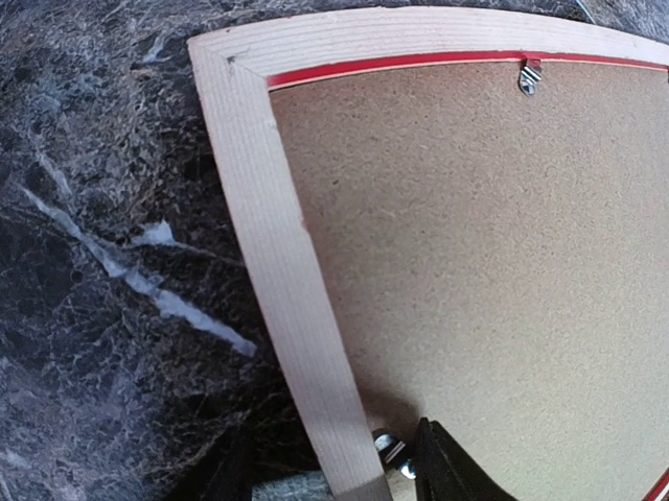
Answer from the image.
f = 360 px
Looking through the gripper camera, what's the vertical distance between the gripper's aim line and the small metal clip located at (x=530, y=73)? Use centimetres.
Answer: up 10.5 centimeters
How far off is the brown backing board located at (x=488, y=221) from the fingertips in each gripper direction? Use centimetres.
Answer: right 5.2 centimeters, then up 5.1 centimeters, then forward 4.3 centimeters
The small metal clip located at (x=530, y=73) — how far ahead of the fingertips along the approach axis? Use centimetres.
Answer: 7.1 centimeters
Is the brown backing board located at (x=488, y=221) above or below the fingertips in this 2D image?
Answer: above
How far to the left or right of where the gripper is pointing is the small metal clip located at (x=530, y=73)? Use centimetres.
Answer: right 7.9 centimeters
